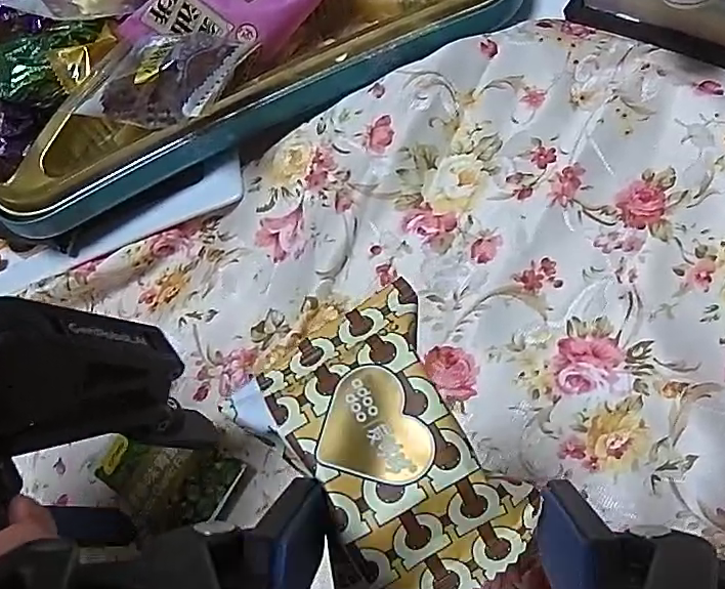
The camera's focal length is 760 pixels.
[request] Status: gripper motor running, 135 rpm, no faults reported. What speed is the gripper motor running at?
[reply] 135 rpm
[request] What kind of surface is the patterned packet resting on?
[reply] A white floral tablecloth
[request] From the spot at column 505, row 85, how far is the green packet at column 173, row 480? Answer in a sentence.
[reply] The Euclidean distance from the spot at column 505, row 85 to the green packet at column 173, row 480 measures 0.233 metres.
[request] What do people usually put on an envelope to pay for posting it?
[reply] A postage stamp
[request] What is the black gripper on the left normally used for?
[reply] It is used for grasping and picking up objects.
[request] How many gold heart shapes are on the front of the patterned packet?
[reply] One
